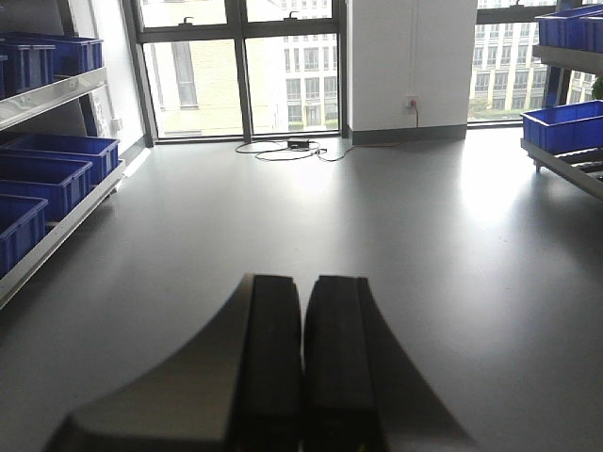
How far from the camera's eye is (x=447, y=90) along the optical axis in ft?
11.316

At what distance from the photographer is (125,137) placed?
344.2 centimetres

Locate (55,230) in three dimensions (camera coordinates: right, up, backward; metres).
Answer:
(-0.972, -0.104, -1.927)

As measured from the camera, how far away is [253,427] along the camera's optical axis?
0.078m

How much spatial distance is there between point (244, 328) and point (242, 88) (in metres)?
3.778

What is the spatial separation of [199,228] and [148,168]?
123.9 centimetres

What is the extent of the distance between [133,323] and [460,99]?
2.833 m

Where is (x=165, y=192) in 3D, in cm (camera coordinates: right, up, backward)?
(-77.6, 7.6, -285.9)

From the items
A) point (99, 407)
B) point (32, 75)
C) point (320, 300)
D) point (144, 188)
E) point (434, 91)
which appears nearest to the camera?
point (99, 407)

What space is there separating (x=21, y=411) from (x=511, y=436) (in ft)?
4.161

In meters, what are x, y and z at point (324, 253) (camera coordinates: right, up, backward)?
(0.139, -0.210, -2.002)

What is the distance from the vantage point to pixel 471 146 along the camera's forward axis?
3.326 meters

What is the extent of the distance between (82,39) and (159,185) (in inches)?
36.99

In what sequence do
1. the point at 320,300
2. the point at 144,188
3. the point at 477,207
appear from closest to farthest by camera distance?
the point at 320,300 → the point at 477,207 → the point at 144,188

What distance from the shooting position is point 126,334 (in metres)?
1.572

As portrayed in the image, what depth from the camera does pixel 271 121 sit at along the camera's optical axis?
12.754ft

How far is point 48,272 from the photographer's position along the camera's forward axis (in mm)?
2015

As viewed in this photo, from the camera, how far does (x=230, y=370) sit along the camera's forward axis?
0.081 meters

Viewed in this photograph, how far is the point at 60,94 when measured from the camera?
2183mm

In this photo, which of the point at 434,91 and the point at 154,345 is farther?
the point at 434,91

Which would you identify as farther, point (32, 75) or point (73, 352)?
point (32, 75)

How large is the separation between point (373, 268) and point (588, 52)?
1446 millimetres
